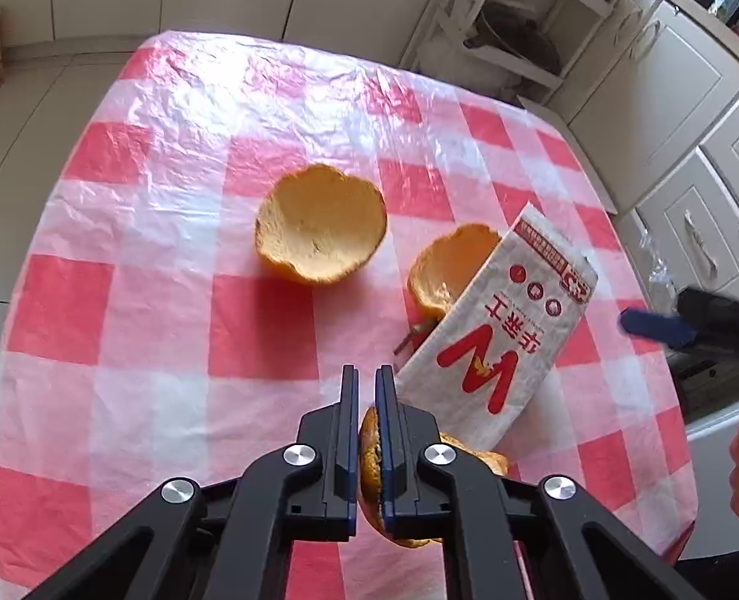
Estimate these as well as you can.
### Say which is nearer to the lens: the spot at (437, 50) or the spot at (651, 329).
I'd say the spot at (651, 329).

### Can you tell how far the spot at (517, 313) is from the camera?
Estimated at 7.8 inches.

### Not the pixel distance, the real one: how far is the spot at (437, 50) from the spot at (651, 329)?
Approximately 37.4 inches.

